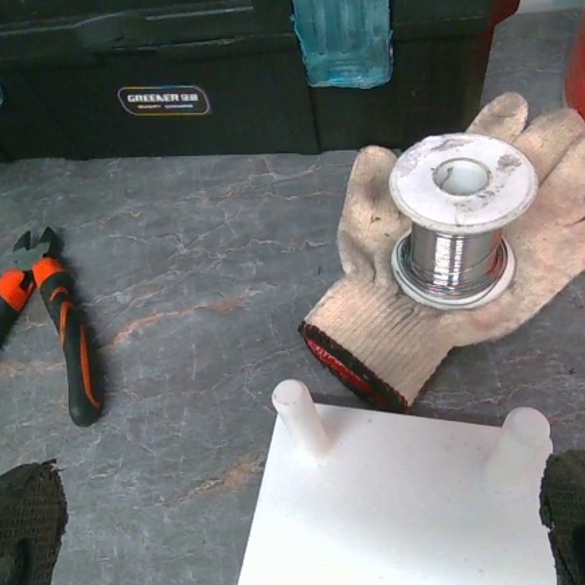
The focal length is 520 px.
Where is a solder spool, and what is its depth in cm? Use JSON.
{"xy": [461, 186], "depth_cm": 23.5}
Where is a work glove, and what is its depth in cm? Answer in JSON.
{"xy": [383, 342], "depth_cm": 25.5}
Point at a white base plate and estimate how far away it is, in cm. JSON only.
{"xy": [389, 535], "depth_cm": 20.9}
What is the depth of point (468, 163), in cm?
23.9
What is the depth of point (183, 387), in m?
0.280
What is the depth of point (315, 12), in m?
0.249
